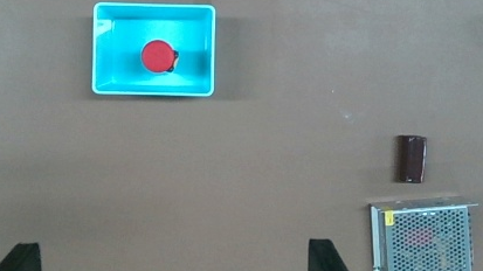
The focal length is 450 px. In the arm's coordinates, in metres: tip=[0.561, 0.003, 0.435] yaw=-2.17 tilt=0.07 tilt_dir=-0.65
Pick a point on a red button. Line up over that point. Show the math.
Red button: pixel (159, 57)
Where the gripper would land: (198, 120)
Error right in the image ≈ -0.041 m
Error up in the image ≈ 0.082 m
Image right, in the arm's axes = (cos(yaw), sin(yaw)) = (cos(-2.17), sin(-2.17)) = (-0.564, -0.826)
Image up, in the arm's axes = (-sin(yaw), cos(yaw)) = (0.826, -0.564)
Move = error right * image right + error up * image up = -0.041 * (-0.564, -0.826) + 0.082 * (0.826, -0.564) = (0.091, -0.012) m
New position = tip + move = (0.561, 0.003) + (0.091, -0.012) = (0.652, -0.009) m
Length of the move = sqrt(0.091^2 + (-0.012)^2) = 0.092 m
Lined up to begin with (within 0.02 m)? 0.092 >= 0.02, so no
